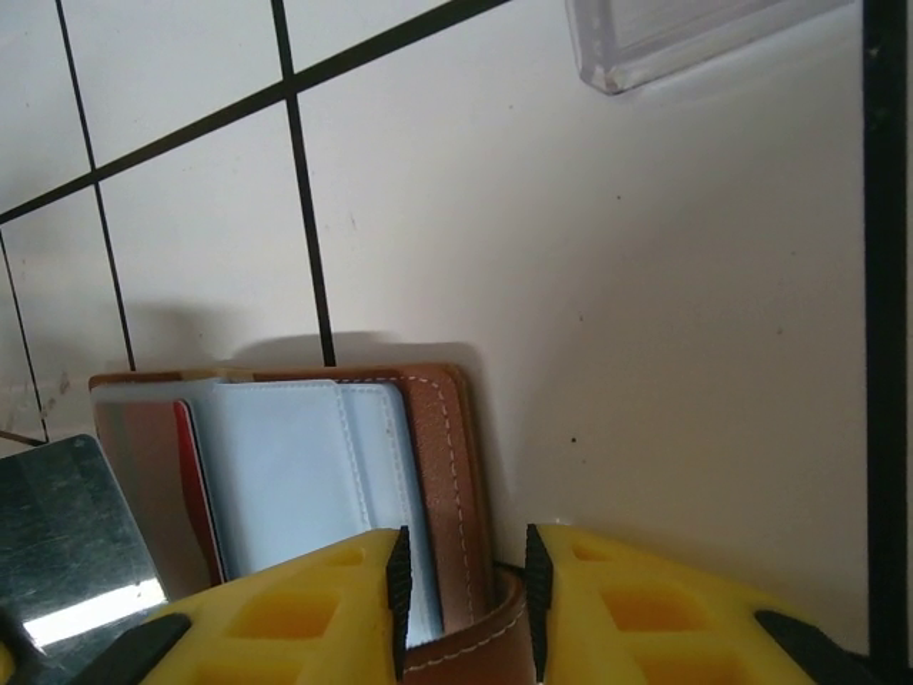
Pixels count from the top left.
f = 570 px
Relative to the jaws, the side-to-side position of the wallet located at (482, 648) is 0.1 inches right.
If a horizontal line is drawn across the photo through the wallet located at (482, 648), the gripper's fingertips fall above it.
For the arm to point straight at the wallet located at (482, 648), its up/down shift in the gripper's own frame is 0.7 inches down.
